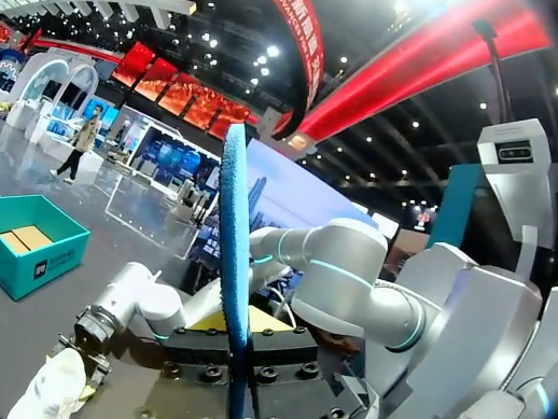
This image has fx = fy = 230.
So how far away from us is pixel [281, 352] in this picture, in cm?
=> 7.6 cm
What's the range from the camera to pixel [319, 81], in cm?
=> 484.5 cm
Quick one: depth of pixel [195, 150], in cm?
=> 700.5 cm
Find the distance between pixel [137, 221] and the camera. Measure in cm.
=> 355.2 cm
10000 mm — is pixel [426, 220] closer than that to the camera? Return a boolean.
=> True
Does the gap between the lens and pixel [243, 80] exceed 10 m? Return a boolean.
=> False
